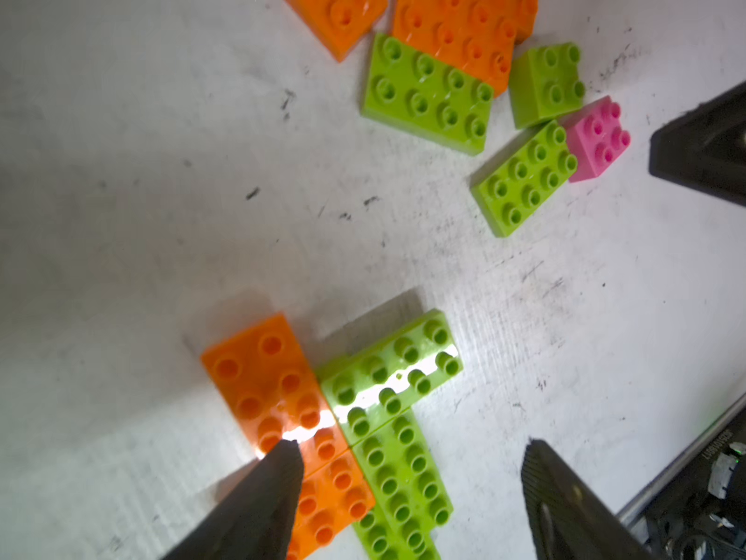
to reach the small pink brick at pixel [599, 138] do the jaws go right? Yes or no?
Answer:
yes
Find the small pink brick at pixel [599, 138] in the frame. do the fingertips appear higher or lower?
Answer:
lower
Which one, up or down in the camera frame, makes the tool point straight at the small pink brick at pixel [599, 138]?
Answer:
up
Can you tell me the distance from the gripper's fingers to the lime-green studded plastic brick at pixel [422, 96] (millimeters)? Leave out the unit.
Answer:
133
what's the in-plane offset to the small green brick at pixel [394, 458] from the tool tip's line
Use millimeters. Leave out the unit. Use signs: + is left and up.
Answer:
9, -49
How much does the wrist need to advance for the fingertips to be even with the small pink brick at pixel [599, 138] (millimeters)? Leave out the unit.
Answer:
126
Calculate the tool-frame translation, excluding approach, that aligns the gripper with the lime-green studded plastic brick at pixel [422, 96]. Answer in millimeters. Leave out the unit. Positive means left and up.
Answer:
-4, 93
